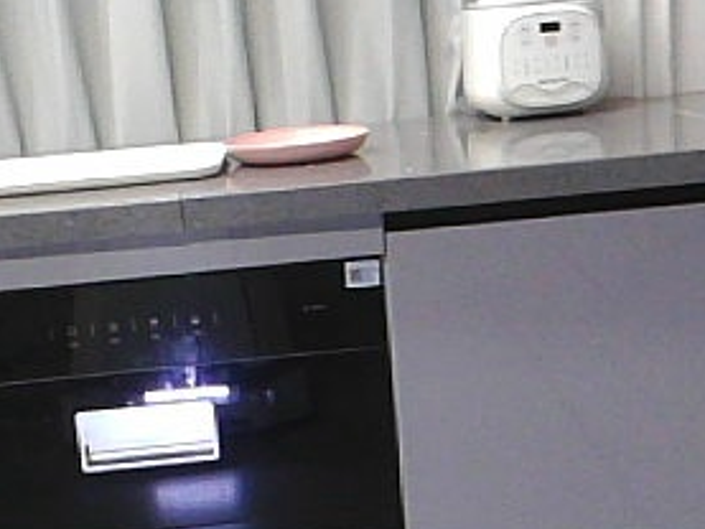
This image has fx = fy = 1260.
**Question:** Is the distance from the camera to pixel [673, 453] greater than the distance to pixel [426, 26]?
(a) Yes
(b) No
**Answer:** (b)

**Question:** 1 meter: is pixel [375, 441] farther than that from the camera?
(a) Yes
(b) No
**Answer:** (a)

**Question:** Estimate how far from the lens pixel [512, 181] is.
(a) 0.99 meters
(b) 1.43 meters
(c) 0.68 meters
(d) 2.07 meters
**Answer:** (b)

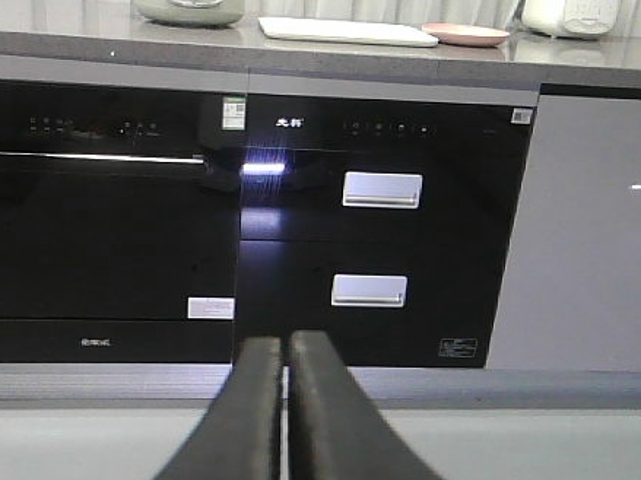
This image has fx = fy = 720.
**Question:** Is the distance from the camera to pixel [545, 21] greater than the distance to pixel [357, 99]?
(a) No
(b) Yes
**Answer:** (b)

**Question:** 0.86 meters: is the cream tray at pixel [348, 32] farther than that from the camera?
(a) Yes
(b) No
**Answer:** (a)

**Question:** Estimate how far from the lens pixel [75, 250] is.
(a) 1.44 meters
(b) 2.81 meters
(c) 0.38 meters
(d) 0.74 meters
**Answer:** (a)

